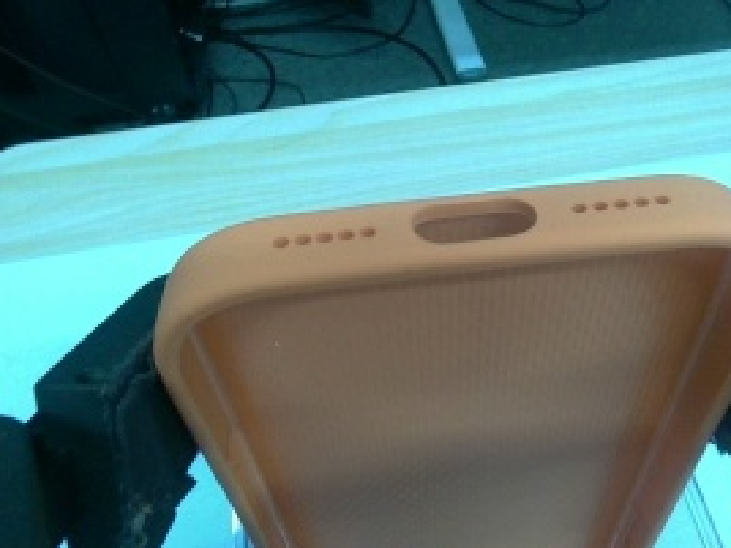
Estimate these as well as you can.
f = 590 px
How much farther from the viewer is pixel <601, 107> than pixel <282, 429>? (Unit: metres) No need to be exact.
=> 0.24 m
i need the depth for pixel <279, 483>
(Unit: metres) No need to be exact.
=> 0.10 m
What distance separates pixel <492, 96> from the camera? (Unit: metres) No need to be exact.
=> 0.34 m
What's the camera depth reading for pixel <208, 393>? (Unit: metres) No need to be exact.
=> 0.08 m
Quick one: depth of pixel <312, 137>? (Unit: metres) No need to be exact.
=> 0.33 m
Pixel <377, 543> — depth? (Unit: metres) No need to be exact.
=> 0.12 m
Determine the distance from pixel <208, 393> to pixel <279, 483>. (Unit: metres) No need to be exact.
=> 0.03 m
